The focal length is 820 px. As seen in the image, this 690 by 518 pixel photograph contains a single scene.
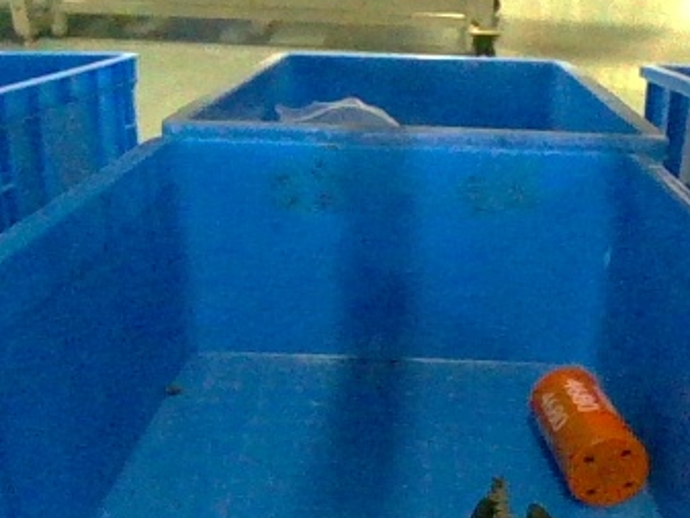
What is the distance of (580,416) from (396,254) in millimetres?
181

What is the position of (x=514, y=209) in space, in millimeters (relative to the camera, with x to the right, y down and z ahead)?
(113, -32, 543)

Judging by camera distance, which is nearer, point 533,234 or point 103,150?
point 533,234

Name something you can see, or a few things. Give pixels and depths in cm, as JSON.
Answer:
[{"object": "orange cap", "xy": [586, 435], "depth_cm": 41.9}]

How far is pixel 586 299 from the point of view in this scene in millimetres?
555

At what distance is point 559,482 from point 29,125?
56.0 centimetres

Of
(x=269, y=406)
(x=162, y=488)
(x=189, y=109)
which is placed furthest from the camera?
(x=189, y=109)

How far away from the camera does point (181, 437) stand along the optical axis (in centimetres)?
50.4

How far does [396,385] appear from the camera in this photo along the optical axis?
556mm

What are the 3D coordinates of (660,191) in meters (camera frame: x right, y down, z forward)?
(0.177, -0.038, 0.454)

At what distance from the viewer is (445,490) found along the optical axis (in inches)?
17.78

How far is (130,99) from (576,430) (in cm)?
73.5

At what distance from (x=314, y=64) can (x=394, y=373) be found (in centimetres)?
52.3

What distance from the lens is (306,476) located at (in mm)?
468

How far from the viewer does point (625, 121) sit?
62.6 centimetres

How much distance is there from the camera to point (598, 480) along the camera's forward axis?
418 mm

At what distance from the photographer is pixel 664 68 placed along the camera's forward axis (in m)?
0.94

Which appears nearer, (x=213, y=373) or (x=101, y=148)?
(x=213, y=373)
